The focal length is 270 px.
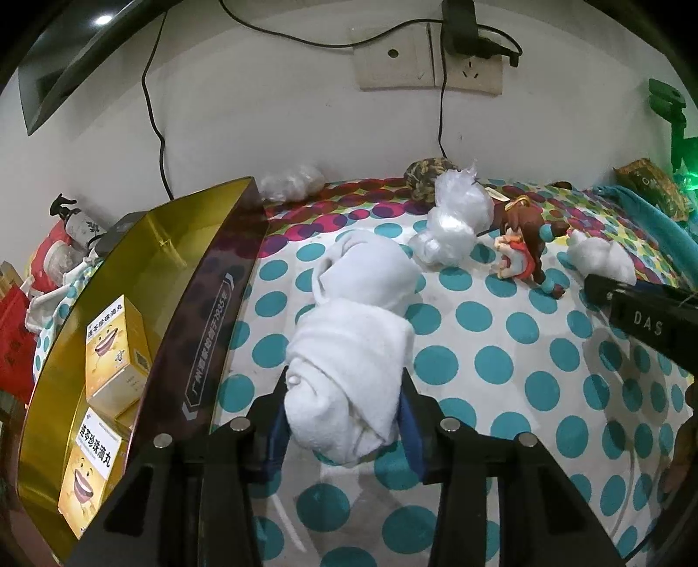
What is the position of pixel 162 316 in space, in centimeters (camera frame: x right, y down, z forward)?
(-16.0, 1.3, 19.5)

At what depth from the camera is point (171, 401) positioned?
0.326 ft

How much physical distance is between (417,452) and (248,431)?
0.168 ft

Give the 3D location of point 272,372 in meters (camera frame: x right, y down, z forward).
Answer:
(-0.042, 0.042, 0.150)

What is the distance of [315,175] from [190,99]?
0.698 ft

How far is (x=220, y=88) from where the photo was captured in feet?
0.743

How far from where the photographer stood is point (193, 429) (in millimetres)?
111

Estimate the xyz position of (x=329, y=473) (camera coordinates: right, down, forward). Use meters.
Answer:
(-0.007, 0.081, 0.108)

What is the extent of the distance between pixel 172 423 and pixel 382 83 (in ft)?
1.139

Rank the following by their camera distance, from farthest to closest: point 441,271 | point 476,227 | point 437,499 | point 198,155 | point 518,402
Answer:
point 198,155
point 441,271
point 476,227
point 518,402
point 437,499

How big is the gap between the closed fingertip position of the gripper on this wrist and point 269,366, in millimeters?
51

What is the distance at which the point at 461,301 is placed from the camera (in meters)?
0.165

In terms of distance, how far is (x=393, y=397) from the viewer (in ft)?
0.310

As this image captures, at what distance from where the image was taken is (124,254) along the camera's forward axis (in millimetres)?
212

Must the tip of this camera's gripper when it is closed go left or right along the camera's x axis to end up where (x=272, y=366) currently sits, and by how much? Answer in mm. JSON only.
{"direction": "left", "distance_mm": 43}

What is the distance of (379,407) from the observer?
0.091 metres

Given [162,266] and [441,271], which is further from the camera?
[162,266]

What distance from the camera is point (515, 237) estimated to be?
153mm

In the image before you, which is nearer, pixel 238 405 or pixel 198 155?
pixel 238 405

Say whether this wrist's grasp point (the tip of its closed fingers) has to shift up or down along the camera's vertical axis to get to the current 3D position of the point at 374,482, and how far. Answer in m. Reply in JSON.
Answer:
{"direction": "down", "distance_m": 0.048}

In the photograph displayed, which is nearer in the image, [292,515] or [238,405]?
[292,515]

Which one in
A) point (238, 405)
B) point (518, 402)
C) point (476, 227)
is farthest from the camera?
point (476, 227)

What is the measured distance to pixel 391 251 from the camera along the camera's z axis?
13.8 cm

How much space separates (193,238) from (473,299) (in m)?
0.294

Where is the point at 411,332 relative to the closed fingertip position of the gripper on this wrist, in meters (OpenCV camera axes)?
(0.028, -0.022, -0.021)

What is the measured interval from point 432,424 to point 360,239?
0.100 metres

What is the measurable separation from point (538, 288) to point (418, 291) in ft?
0.313
